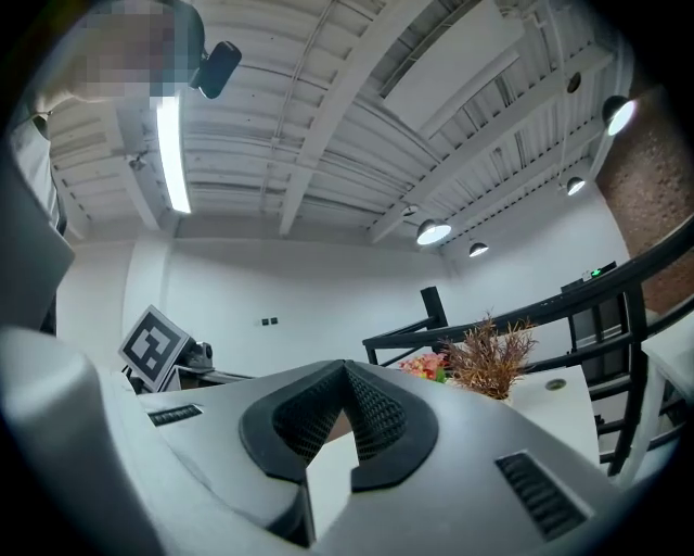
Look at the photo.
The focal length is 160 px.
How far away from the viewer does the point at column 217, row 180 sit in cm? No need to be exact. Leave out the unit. 201
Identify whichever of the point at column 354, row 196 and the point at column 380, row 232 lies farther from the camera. point at column 380, row 232
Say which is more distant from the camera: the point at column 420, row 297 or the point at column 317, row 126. point at column 420, row 297
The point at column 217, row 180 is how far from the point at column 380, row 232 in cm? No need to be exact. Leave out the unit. 351
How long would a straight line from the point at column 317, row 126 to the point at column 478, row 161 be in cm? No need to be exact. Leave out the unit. 331
